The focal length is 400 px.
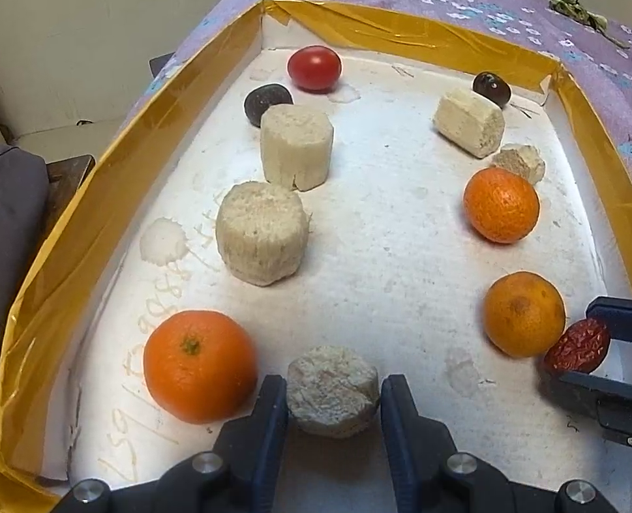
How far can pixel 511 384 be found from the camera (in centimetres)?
13.0

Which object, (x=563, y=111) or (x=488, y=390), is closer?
(x=488, y=390)

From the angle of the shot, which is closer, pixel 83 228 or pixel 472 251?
pixel 83 228

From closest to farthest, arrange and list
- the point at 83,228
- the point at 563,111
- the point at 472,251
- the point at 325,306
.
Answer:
the point at 83,228, the point at 325,306, the point at 472,251, the point at 563,111

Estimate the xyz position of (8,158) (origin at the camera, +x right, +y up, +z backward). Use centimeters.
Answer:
(-55.7, 18.8, -55.2)

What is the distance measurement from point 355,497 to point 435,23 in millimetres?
283

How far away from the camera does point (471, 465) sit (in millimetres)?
72

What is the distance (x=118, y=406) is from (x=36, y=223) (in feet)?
1.766

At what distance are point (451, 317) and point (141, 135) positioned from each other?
0.479ft

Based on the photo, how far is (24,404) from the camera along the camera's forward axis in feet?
0.280

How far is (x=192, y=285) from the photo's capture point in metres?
0.149

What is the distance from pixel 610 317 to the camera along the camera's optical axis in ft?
0.392

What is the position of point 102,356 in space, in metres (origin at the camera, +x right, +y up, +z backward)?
(-0.078, -0.035, -0.128)

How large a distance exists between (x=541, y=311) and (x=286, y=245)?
8.9 centimetres

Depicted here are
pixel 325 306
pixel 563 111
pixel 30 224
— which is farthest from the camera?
pixel 30 224

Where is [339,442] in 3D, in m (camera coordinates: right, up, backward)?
(0.007, -0.059, -0.117)

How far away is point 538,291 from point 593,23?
62.5cm

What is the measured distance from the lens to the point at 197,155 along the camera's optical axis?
19.3cm

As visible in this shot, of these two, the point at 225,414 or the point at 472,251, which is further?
the point at 472,251

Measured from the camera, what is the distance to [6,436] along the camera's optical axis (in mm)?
73

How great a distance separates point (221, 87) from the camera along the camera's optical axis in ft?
0.724

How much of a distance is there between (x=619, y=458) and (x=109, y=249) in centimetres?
22.0

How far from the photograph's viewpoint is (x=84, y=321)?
12.8cm
